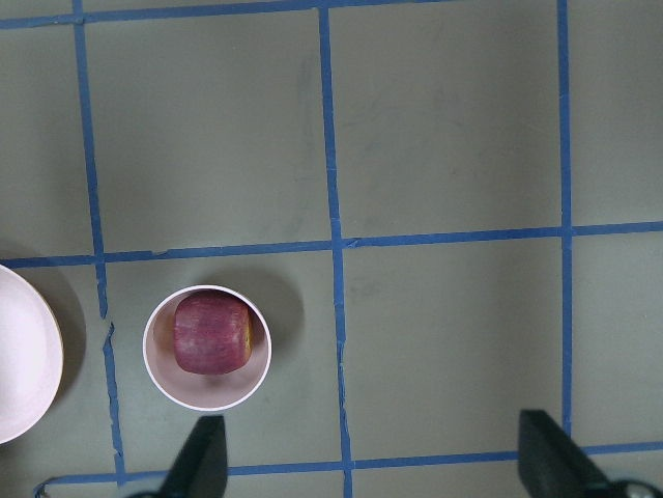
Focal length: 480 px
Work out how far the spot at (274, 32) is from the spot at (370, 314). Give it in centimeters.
29.8 centimetres
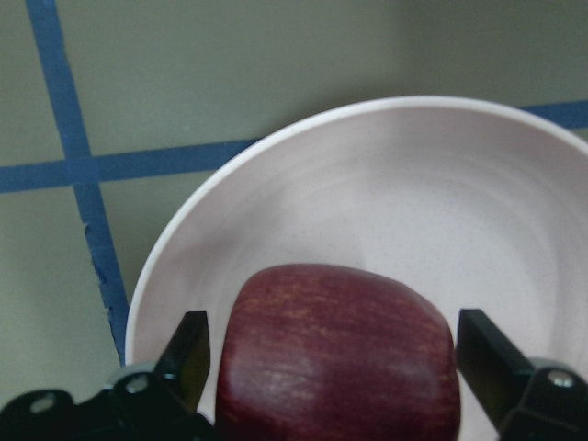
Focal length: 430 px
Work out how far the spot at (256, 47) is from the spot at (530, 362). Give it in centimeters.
12.6 centimetres
